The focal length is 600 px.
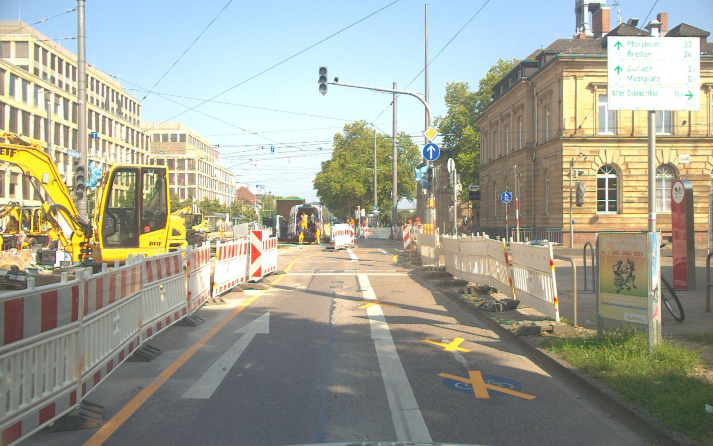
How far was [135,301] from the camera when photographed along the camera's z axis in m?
6.27

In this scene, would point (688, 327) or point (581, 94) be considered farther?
point (581, 94)

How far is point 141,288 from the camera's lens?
21.4ft

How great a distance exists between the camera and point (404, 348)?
281 inches

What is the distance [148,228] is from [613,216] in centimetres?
2926

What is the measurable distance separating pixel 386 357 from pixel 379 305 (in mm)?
3920

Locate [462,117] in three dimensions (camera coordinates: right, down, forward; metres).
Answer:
(12.42, -11.99, 74.10)

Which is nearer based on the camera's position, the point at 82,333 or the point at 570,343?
the point at 82,333

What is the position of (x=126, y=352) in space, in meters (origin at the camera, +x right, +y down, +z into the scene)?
(-2.34, 1.26, 5.95)

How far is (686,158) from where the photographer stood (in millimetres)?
34802

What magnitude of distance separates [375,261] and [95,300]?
665 inches

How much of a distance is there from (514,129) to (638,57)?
3815 cm

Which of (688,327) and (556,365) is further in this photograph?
(688,327)

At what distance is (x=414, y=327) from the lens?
852 cm

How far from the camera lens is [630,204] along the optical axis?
34664 mm

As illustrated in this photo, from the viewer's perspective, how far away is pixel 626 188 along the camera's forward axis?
34.7 m

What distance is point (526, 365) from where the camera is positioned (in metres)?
6.47

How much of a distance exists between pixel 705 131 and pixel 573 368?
1366 inches

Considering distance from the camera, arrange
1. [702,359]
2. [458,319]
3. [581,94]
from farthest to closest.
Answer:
[581,94] > [458,319] > [702,359]

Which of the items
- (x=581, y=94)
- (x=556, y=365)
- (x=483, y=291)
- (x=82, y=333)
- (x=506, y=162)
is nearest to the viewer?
(x=82, y=333)

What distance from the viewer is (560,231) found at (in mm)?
34758

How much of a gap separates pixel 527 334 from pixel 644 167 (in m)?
31.0

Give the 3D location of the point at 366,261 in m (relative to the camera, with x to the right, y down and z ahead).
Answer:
(0.15, 1.46, 22.09)
